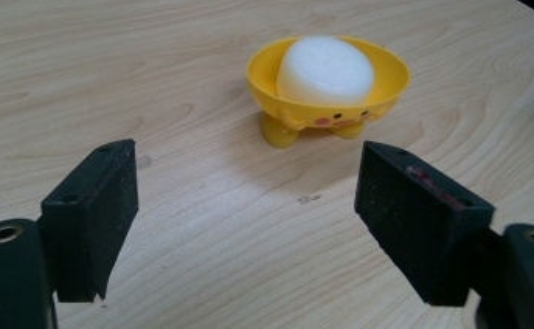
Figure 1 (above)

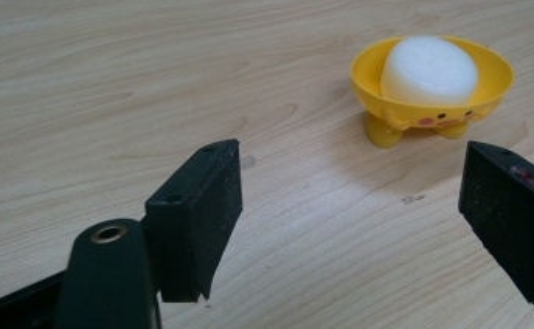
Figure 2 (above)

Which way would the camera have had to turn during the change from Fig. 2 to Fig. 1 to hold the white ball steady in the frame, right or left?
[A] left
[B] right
A
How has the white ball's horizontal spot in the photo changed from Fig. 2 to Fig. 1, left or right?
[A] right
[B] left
B
